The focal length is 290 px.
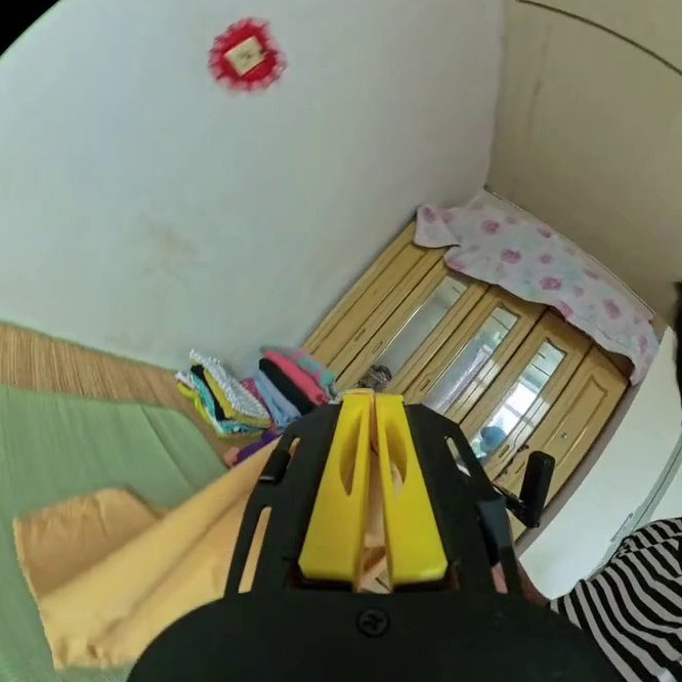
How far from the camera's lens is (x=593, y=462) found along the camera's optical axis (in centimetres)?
112.7

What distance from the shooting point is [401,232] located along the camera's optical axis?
1.936 meters

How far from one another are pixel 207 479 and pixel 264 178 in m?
1.016

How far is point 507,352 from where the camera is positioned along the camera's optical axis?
4.986 ft

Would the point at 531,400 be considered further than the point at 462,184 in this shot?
No

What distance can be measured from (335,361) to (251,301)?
63.7 cm

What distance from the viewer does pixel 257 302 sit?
1366 millimetres

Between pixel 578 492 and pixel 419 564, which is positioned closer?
pixel 419 564

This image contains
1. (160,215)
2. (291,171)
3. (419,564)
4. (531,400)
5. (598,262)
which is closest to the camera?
(419,564)

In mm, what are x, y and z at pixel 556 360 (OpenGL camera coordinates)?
(1283, -59, -1426)

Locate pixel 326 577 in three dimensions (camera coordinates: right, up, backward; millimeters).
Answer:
(-5, -54, -52)

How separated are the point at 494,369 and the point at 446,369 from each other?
0.924 ft

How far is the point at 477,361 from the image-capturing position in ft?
5.085

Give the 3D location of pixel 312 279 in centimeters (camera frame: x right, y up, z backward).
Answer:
(-15.7, 34.4, -160.3)

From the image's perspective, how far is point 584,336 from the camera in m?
1.408

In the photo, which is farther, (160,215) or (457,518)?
(160,215)

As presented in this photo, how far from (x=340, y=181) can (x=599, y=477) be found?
2.080m

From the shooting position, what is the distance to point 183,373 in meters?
1.121

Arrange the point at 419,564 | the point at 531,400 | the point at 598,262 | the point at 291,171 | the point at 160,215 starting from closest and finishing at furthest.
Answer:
the point at 419,564, the point at 160,215, the point at 291,171, the point at 531,400, the point at 598,262

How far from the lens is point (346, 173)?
1272mm

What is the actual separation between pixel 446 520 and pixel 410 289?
1.789m

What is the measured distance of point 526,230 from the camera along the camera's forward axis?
167.2 cm

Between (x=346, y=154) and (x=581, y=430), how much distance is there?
1.914 m
